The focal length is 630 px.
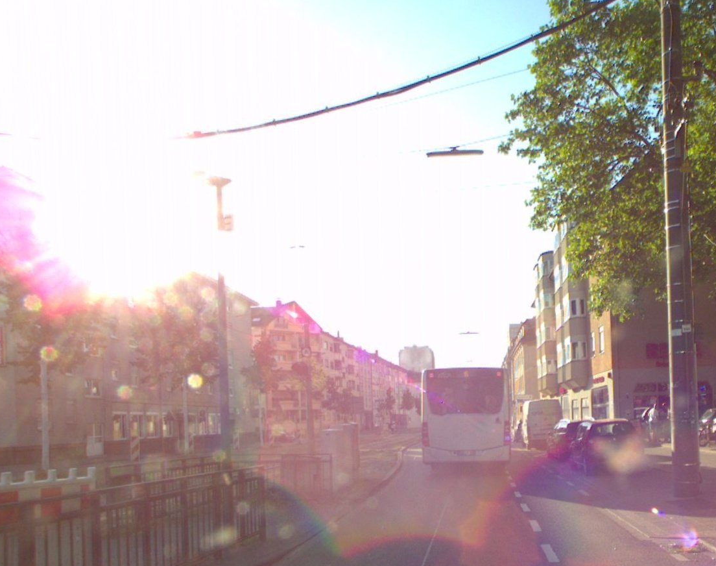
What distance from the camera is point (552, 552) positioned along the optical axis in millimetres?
6513

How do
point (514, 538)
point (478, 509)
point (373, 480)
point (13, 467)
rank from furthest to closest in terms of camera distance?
point (13, 467) > point (373, 480) > point (478, 509) > point (514, 538)

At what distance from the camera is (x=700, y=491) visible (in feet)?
33.0

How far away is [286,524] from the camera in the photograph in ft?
30.2

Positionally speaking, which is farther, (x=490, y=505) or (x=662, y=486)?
(x=662, y=486)

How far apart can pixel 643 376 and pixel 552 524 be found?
2676cm

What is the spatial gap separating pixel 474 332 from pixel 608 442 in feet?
105

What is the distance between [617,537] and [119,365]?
138ft

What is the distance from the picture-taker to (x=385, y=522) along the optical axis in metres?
9.24

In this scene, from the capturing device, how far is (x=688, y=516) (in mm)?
8033

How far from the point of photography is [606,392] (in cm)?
3666

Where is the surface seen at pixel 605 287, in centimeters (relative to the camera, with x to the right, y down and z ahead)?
(964, 6, 2368)

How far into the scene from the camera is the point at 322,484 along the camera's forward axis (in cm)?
1220

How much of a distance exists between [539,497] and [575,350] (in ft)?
102

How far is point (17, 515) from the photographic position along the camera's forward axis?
172 inches

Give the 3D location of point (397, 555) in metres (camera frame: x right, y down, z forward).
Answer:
(0.44, 3.05, 6.81)

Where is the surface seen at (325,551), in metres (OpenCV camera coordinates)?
(-0.39, 3.11, 7.19)

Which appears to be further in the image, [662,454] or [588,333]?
[588,333]

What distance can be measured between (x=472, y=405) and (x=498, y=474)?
232 centimetres

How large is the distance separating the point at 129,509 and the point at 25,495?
1.03 meters

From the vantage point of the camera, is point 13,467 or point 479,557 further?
point 13,467

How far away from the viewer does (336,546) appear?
7.58 meters

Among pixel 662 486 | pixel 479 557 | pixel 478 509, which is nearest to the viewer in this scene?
pixel 479 557
